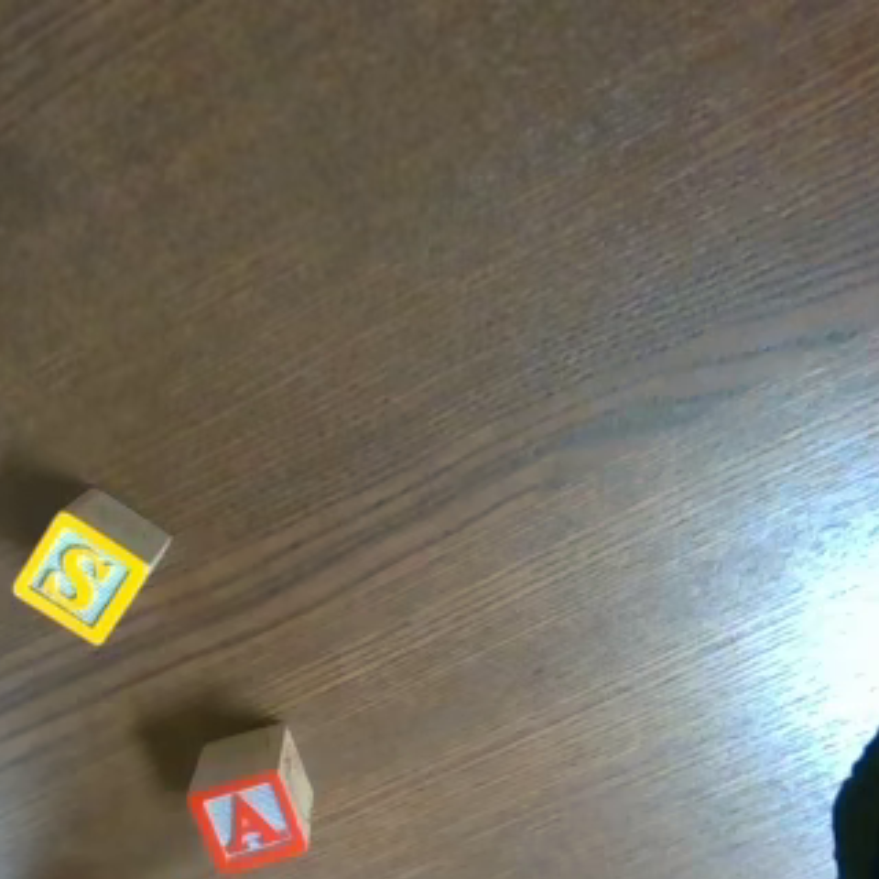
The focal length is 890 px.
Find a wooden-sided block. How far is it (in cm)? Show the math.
Position in the image: (251, 797)
Edges: (232, 736), (270, 863)
Size in the image = √((270 − 232)² + (863 − 736)²) = 133 px
Actual size ≈ 4.1 cm
Depth = focal length × actual size ÷ size in the image = 890 × 4.1 ÷ 133 = 27.4 cm
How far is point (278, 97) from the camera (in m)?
0.254
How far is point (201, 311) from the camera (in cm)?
26.8
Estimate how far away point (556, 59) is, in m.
0.250
